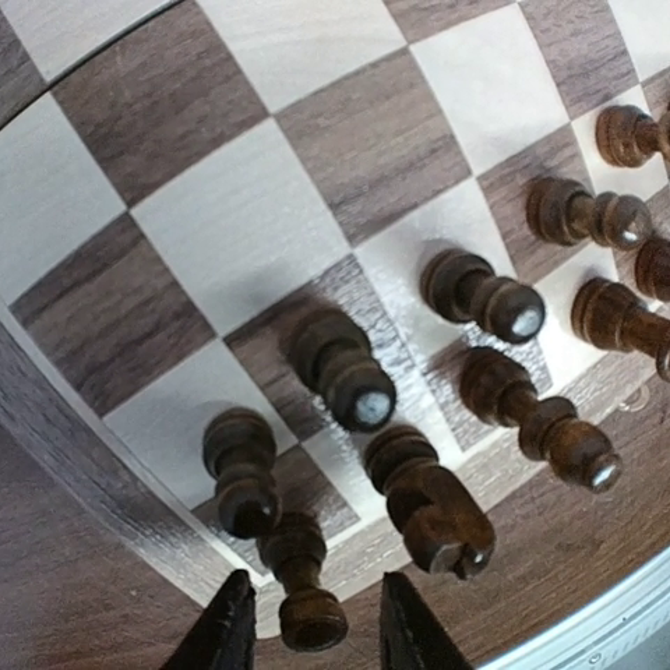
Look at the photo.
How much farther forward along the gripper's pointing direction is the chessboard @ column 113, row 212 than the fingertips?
0.6 inches
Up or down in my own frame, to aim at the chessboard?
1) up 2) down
1
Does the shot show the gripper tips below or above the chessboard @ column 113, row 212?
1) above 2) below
2
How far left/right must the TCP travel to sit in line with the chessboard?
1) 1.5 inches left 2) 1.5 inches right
1
